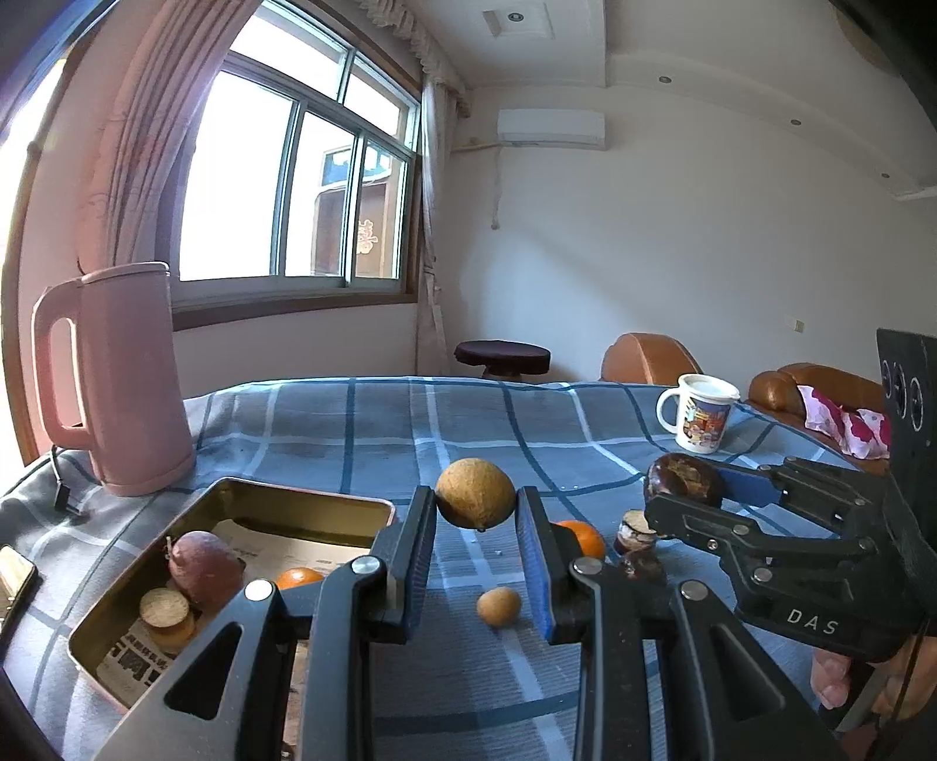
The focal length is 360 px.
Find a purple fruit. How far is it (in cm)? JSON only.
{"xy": [205, 565], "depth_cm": 14.5}
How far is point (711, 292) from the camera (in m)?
2.078
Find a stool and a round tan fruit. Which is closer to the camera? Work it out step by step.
Stool: pixel (502, 355), depth ≈ 214.2 cm
Round tan fruit: pixel (475, 493), depth ≈ 11.1 cm
Depths: 11.1 < 214.2
Closer to the camera: round tan fruit
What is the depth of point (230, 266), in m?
1.073
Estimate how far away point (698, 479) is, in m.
0.144
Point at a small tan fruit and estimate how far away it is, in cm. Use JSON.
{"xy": [498, 606], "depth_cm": 18.0}
